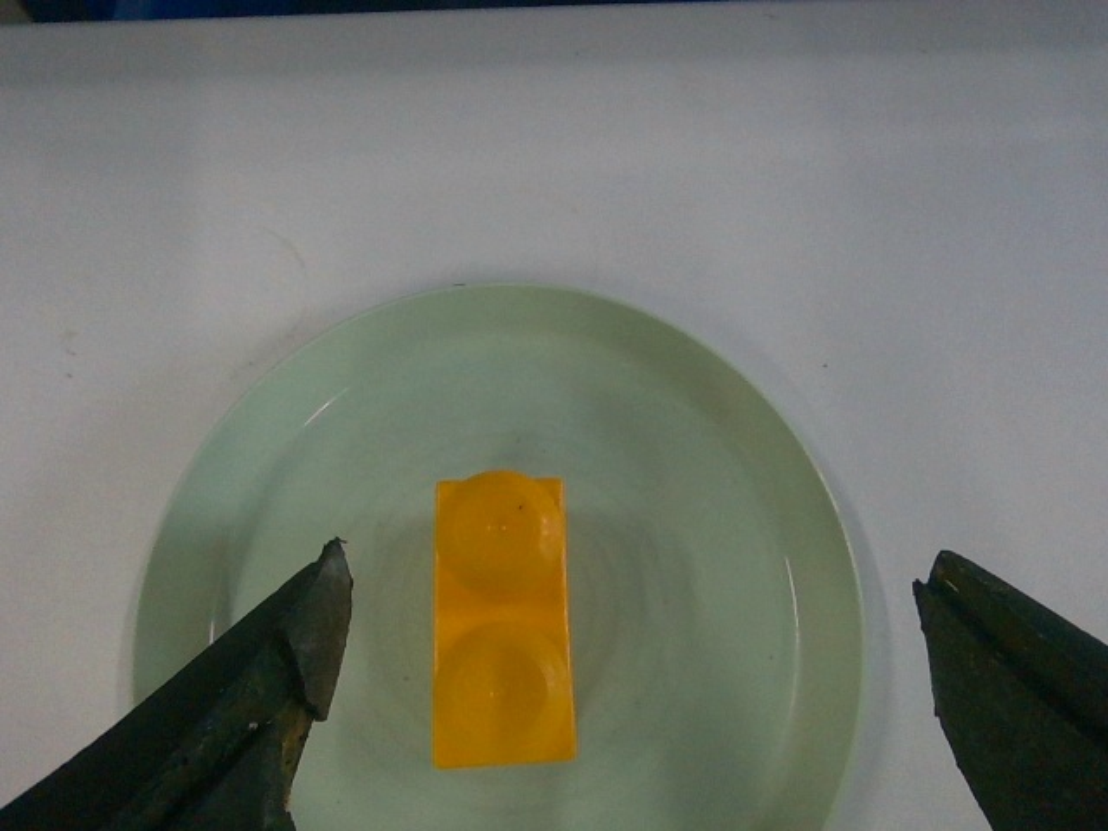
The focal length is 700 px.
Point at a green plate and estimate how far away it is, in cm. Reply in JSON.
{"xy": [717, 615], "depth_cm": 18.8}
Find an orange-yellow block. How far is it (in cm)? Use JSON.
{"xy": [502, 696], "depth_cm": 13.1}
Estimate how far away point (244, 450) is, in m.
0.190
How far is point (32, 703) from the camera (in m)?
0.176
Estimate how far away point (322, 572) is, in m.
0.092
